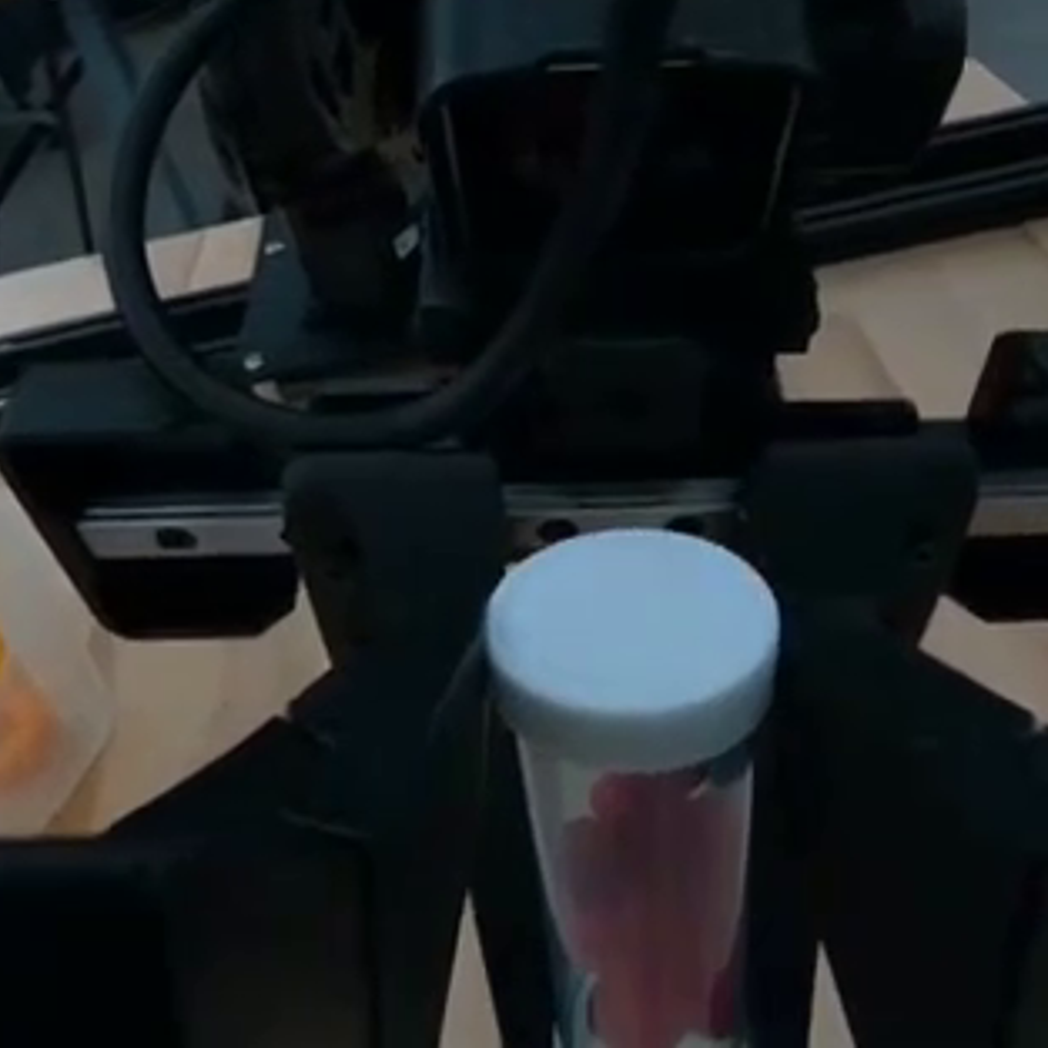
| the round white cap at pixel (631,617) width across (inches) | 0.9 |
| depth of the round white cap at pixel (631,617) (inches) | 3.7 |
